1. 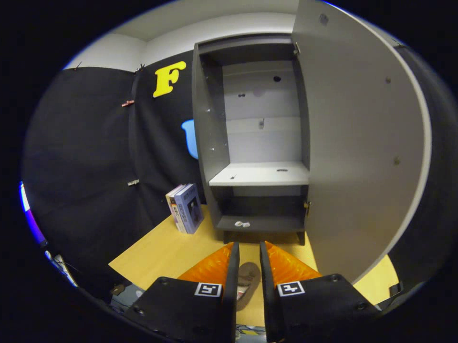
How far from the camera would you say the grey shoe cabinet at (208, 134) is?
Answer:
The depth at the grey shoe cabinet at (208, 134) is 53.1cm.
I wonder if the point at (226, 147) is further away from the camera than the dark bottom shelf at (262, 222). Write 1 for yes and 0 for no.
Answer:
1
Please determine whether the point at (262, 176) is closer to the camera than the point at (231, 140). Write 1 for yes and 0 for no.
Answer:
1
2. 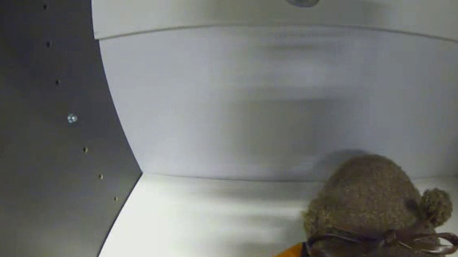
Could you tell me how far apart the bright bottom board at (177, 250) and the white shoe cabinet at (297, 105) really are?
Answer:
The direct distance between the bright bottom board at (177, 250) and the white shoe cabinet at (297, 105) works out to 15.9cm.
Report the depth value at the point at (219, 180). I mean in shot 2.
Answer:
The distance from the camera to the point at (219, 180) is 25.5cm.
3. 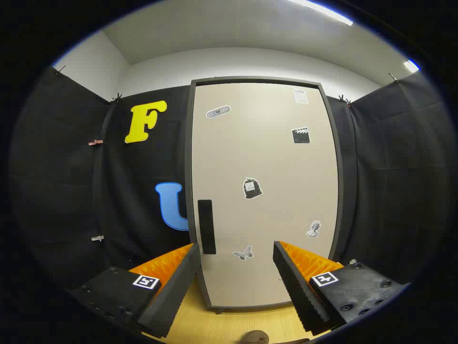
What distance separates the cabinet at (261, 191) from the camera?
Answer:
The cabinet at (261, 191) is at a depth of 31.5cm.
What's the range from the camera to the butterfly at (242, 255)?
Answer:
In camera coordinates, the butterfly at (242, 255) has a depth of 30.4cm.
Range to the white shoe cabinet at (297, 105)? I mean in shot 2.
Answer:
The depth of the white shoe cabinet at (297, 105) is 18.8cm.
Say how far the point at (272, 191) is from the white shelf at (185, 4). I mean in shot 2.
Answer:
Straight-line distance, the point at (272, 191) to the white shelf at (185, 4): 18.8cm.
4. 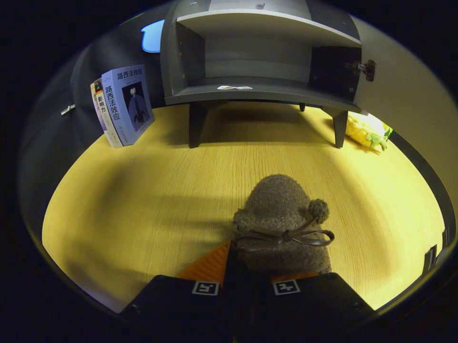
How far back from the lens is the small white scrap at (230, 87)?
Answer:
Along the camera's viewing axis, the small white scrap at (230, 87) is 22.4cm out.
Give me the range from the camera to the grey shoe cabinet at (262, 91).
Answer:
The photo places the grey shoe cabinet at (262, 91) at a depth of 20.4cm.
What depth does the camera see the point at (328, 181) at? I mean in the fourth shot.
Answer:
The estimated depth of the point at (328, 181) from the camera is 23.0cm.
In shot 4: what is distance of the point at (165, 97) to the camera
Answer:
The distance from the camera to the point at (165, 97) comes out to 20.9cm.
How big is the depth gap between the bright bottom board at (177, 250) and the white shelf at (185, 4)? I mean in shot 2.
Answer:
The bright bottom board at (177, 250) is farther from the camera than the white shelf at (185, 4) by 2.4cm.
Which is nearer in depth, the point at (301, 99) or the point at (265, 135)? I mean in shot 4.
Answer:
Of the point at (301, 99) and the point at (265, 135), the shallower in depth is the point at (301, 99).
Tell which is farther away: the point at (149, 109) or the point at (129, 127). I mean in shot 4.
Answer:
Comparing the point at (129, 127) and the point at (149, 109), the more distant object is the point at (149, 109).
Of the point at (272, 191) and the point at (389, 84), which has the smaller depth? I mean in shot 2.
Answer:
Comparing the point at (272, 191) with the point at (389, 84), the nearer to the camera is the point at (389, 84).
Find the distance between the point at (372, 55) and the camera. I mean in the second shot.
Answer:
The range from the camera to the point at (372, 55) is 15.0cm.
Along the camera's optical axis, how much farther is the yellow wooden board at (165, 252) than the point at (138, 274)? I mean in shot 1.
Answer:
The yellow wooden board at (165, 252) is farther from the camera than the point at (138, 274) by 14.9cm.
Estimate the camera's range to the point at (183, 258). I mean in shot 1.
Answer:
The depth at the point at (183, 258) is 54.0cm.
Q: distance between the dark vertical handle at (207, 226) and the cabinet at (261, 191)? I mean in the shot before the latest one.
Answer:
The straight-line distance between the dark vertical handle at (207, 226) and the cabinet at (261, 191) is 14.3cm.
